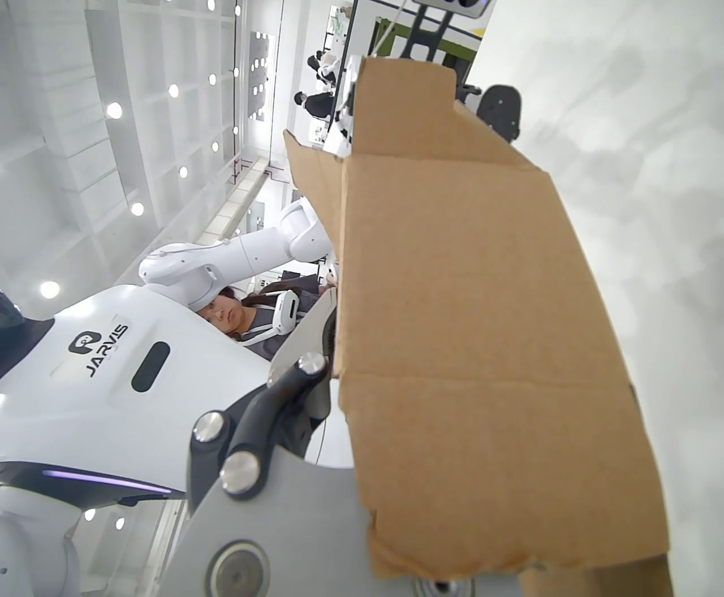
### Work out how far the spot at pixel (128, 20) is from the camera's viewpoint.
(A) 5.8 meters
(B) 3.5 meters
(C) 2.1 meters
(B)

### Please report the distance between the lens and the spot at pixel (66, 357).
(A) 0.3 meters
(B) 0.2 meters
(A)

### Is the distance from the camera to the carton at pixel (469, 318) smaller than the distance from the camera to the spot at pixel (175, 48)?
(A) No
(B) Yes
(B)

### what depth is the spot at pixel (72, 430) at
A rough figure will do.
0.3 meters

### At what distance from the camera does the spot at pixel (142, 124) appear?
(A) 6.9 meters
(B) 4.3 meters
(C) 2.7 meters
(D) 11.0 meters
(B)

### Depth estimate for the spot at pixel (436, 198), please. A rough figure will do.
0.1 meters

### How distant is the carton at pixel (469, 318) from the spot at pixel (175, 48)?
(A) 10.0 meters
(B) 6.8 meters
(B)

